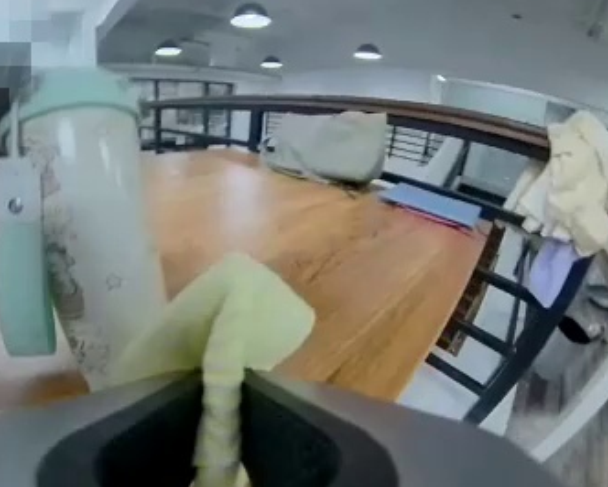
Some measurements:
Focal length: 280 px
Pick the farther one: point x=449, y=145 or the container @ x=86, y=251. Point x=449, y=145
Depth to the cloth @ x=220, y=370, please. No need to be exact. 4 inches
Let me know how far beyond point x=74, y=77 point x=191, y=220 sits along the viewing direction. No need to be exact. 13 inches
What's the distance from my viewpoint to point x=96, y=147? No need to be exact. 4 inches
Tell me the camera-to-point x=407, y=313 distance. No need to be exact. 12 inches
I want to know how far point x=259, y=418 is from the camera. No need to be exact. 3 inches
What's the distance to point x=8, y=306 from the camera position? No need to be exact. 3 inches
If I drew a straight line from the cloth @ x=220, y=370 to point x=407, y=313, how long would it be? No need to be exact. 10 inches
